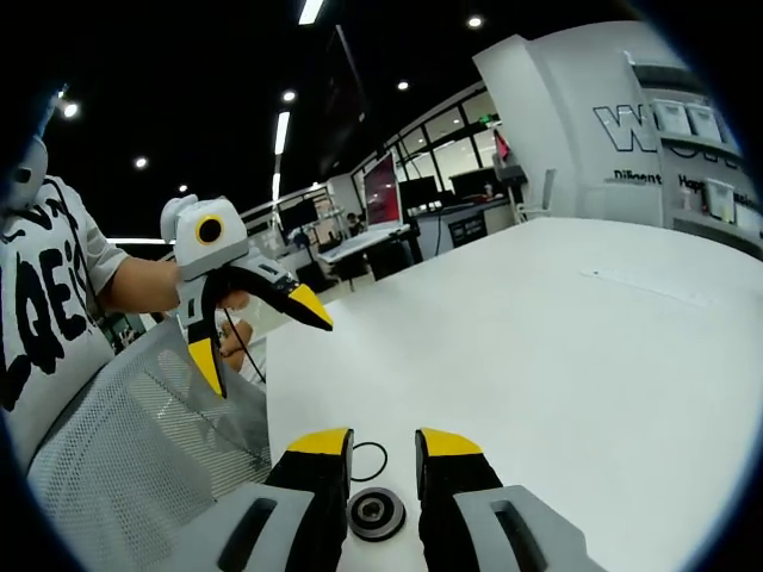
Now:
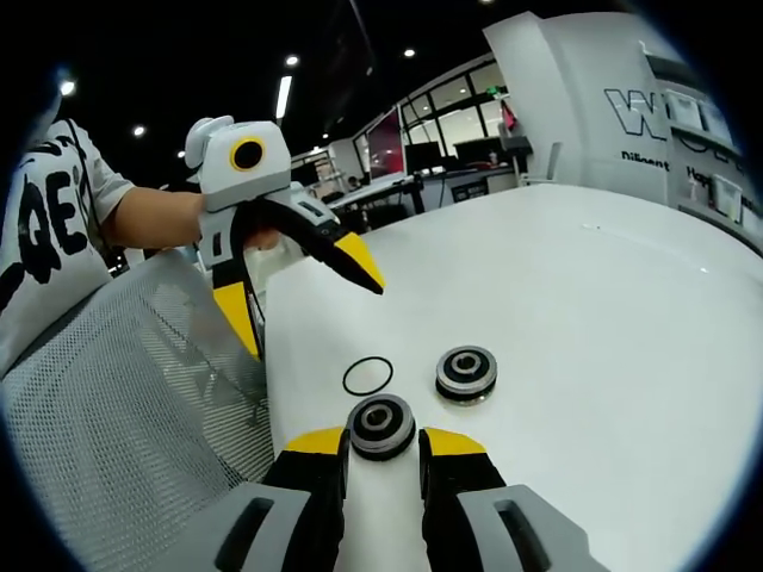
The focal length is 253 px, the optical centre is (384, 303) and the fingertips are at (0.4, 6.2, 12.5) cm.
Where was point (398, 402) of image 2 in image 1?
[391, 496]
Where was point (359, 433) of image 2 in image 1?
[356, 521]
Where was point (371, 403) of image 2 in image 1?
[366, 495]
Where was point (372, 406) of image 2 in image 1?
[367, 499]
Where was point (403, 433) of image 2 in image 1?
[395, 521]
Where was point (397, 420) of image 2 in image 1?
[389, 511]
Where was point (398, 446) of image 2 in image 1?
[390, 533]
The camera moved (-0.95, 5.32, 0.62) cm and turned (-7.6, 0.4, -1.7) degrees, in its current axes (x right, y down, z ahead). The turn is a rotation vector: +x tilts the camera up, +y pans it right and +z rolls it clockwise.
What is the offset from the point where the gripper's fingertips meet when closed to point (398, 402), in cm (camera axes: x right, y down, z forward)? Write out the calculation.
In image 1: (391, 496)
Lens distortion: too large to triangulate
Depth by eye ≈ 15.0 cm
Right of the camera ≈ 0.9 cm
Down from the camera ≈ 6.2 cm
Offset = (right, down, depth) - fingertips = (0.9, 6.2, 15.0) - (0.4, 6.2, 12.5) = (0.5, 0.0, 2.5) cm
Between the fingers? no
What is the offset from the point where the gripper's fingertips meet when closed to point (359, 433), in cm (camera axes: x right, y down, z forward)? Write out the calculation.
In image 1: (356, 521)
Lens distortion: too large to triangulate
Depth by eye ≈ 13.5 cm
Right of the camera ≈ -1.5 cm
Down from the camera ≈ 7.7 cm
Offset = (right, down, depth) - fingertips = (-1.5, 7.7, 13.5) - (0.4, 6.2, 12.5) = (-1.9, 1.5, 1.0) cm
Between the fingers? maybe
